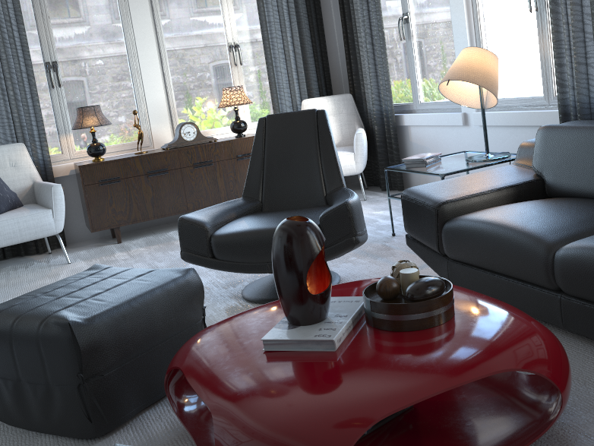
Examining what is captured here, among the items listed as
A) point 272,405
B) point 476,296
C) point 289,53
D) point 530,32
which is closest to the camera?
point 272,405

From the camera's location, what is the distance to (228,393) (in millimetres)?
1588

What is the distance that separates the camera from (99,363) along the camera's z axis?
2056mm

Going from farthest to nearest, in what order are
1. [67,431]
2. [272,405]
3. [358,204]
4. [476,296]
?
[358,204]
[67,431]
[476,296]
[272,405]

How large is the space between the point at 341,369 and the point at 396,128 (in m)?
3.88

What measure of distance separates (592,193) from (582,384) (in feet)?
3.31

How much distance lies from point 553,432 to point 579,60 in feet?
7.47

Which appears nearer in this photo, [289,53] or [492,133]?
[492,133]

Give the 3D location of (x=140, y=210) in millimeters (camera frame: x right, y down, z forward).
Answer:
(-1134, -97, 4949)

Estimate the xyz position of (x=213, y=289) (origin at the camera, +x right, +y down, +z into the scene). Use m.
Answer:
(-0.42, 0.33, 3.43)

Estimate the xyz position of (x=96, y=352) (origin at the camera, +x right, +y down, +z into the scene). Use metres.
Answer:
(-0.59, 0.38, 2.05)

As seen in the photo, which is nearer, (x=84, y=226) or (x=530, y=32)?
(x=530, y=32)

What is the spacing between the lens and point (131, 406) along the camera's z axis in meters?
2.16

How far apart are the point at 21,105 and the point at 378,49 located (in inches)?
106

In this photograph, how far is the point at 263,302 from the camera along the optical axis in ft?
10.1

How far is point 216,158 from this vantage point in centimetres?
511

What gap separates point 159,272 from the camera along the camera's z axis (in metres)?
2.43

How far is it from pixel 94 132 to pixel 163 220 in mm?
977

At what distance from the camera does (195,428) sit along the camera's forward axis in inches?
76.0

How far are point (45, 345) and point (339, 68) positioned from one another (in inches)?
173

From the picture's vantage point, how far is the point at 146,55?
5289 millimetres

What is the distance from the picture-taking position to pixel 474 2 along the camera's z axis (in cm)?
421

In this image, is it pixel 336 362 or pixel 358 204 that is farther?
pixel 358 204
